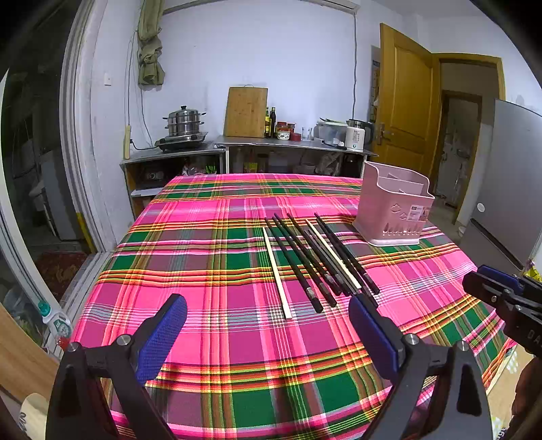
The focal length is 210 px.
The camera is separated from point (384, 149) by 5 ft.
Measured from the camera, the farther of point (284, 395) and point (326, 69) is point (326, 69).
Point (260, 178) sits 2 ft from the camera.
Between point (360, 207) and point (342, 132), the one that comes first in depth is point (360, 207).
The Euclidean distance from point (326, 69) to point (260, 178) measures 5 ft.
The estimated distance from point (284, 395) to point (384, 149) is 6 ft.
In this image, the depth of point (275, 108) is roughly 5 ft.
